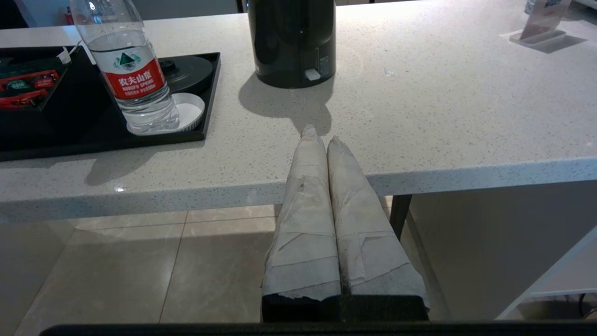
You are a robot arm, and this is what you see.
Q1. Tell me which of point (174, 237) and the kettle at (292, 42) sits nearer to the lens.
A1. the kettle at (292, 42)

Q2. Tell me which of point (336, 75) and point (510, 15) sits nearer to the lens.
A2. point (336, 75)

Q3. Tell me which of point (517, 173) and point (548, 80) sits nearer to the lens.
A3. point (517, 173)

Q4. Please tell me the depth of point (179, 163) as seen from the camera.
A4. 12.9 inches

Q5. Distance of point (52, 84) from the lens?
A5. 14.1 inches

